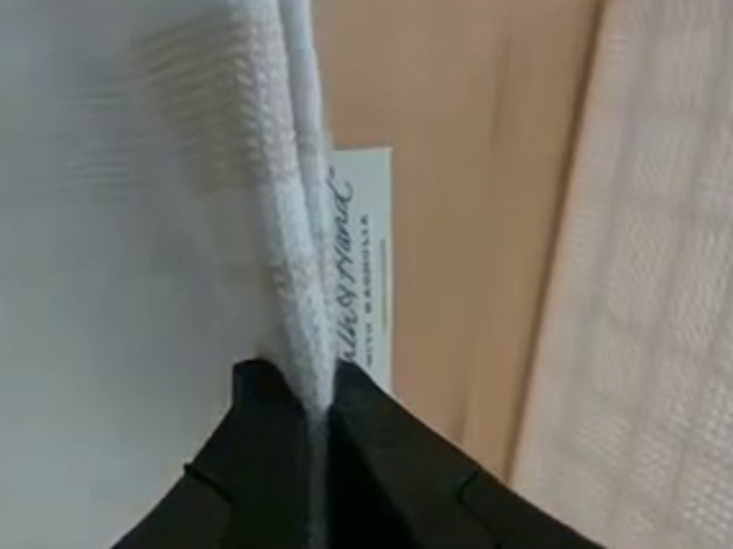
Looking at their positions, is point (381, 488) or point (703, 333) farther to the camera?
point (703, 333)

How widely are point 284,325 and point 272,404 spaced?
1.1cm

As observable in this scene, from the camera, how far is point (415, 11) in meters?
0.248

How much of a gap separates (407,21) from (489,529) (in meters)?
0.205

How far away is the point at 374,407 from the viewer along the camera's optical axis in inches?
3.60

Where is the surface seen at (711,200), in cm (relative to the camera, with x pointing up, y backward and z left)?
(2.1, -24.5, -9.5)

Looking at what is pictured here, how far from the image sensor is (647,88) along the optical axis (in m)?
0.264

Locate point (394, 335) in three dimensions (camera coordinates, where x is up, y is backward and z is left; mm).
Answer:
(-20, -282, -8)

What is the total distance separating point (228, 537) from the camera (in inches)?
2.43

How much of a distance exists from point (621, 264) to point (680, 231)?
0.078ft

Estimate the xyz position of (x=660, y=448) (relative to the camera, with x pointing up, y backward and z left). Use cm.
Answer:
(-5.1, -25.9, -8.5)

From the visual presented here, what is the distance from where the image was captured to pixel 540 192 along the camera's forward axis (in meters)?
0.299

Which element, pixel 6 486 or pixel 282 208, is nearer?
pixel 282 208

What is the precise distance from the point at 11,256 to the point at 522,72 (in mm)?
173

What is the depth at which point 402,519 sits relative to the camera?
0.067 meters

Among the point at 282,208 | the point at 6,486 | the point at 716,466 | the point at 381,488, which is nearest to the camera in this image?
the point at 381,488

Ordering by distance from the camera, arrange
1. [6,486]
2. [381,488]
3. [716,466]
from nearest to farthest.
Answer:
[381,488] < [6,486] < [716,466]

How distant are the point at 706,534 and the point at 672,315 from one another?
0.062 metres

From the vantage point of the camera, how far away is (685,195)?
0.827ft

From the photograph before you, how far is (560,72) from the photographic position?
0.287m

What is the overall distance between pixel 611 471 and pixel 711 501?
37 millimetres

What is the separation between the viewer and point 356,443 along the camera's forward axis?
8.2 centimetres

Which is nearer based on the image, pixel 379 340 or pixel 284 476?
pixel 284 476
